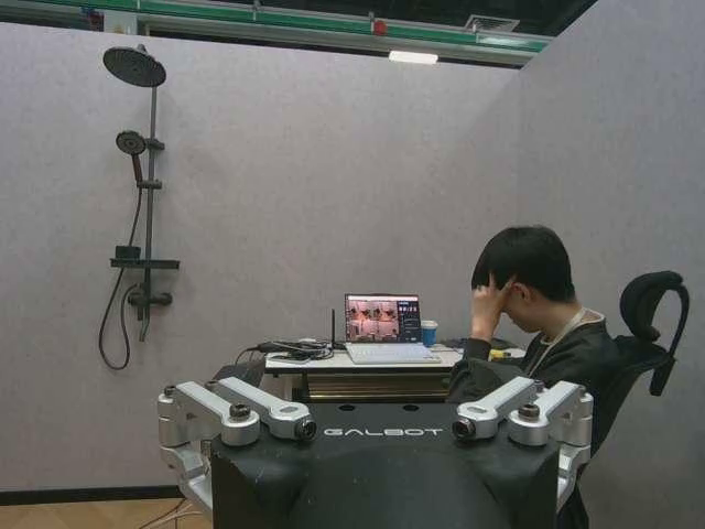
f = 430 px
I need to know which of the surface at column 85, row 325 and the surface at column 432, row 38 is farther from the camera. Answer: surface at column 432, row 38
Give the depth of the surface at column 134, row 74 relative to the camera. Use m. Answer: 1.73
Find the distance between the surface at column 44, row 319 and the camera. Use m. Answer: 1.98
